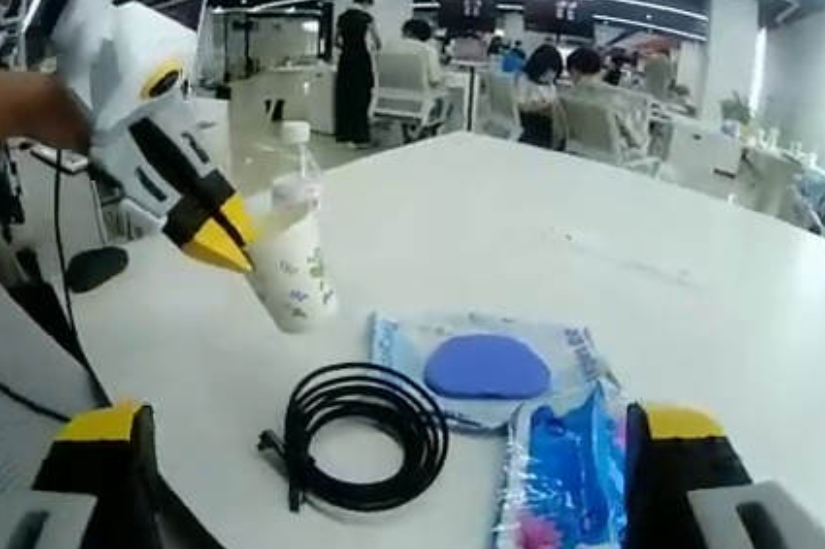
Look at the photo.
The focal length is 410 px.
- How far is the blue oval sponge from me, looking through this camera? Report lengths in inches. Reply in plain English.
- The estimated depth of the blue oval sponge from the camera is 13.3 inches.
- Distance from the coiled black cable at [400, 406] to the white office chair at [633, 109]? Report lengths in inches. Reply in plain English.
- The 3D distance between the white office chair at [633, 109] and the coiled black cable at [400, 406] comes to 86.9 inches.
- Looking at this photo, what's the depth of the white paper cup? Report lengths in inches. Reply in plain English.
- The camera depth at the white paper cup is 10.9 inches.
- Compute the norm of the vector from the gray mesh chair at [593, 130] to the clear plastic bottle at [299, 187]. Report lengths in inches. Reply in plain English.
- Taking depth into account, the gray mesh chair at [593, 130] and the clear plastic bottle at [299, 187] are 79.9 inches apart.
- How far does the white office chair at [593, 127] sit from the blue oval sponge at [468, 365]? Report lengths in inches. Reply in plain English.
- Measured point to point, the blue oval sponge at [468, 365] and the white office chair at [593, 127] are 81.4 inches apart.
